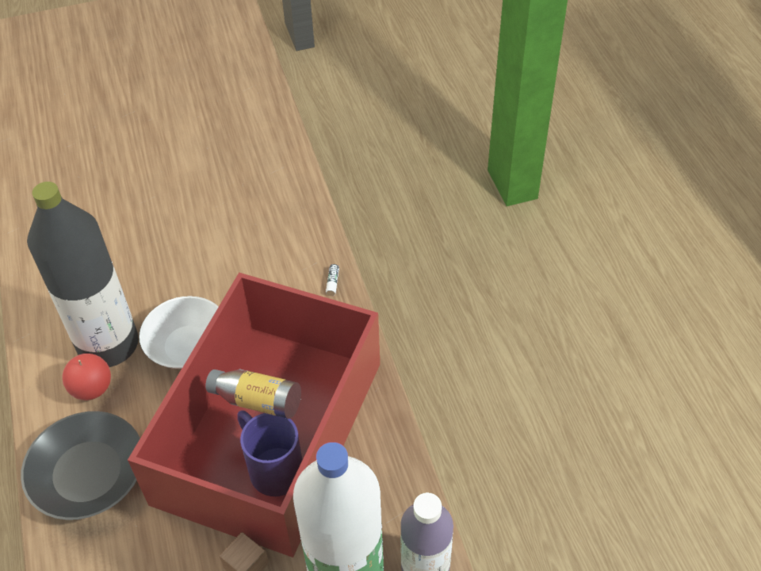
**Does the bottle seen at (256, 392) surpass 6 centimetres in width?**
no

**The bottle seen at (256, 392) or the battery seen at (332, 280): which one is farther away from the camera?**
the battery

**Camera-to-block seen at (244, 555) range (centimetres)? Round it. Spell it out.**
one hundred seventeen centimetres

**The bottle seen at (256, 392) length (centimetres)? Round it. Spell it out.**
twelve centimetres

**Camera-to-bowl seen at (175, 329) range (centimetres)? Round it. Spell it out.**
one hundred forty-two centimetres

